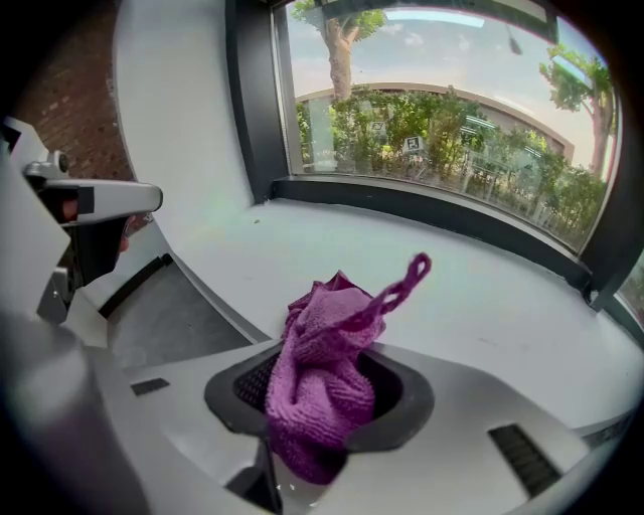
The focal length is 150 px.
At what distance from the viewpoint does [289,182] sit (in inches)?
14.22

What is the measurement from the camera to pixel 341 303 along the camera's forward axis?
0.306ft

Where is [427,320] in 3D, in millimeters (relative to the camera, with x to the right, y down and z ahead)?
(102, 58, 126)

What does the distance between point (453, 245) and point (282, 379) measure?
28.5 cm

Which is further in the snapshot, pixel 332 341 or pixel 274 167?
pixel 274 167

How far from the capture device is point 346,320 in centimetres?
7.9

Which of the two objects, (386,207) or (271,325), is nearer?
(271,325)

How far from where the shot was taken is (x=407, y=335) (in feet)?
0.389

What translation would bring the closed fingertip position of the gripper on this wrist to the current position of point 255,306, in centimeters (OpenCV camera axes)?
(-6.4, -0.5, 4.4)

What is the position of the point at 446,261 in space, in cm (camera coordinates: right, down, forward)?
(17.6, 0.0, 18.1)

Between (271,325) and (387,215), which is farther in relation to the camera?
(387,215)

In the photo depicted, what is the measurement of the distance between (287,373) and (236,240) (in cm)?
25.3

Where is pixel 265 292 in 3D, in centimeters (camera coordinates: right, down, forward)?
(-6.5, 3.5, 16.4)

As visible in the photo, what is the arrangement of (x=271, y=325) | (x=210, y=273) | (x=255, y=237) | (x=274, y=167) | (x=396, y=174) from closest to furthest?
(x=271, y=325) → (x=210, y=273) → (x=255, y=237) → (x=396, y=174) → (x=274, y=167)

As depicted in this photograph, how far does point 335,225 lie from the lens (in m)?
0.267

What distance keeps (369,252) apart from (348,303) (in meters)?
0.129

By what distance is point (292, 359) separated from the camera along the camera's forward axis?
7.7 centimetres

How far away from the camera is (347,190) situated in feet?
0.987

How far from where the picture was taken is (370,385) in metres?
0.066

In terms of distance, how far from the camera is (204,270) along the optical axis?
0.657 ft

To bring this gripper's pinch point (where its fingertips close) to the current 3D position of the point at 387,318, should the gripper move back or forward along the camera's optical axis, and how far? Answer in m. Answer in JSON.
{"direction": "forward", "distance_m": 0.027}

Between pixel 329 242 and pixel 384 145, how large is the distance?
0.897ft

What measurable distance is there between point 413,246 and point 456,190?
0.207 meters

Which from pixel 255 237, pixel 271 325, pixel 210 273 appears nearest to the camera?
pixel 271 325

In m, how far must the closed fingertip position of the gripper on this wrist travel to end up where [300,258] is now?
0.117

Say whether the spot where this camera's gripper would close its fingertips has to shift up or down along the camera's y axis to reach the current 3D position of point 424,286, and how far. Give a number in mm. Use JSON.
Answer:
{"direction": "up", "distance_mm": 24}

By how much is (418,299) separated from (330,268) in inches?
4.21
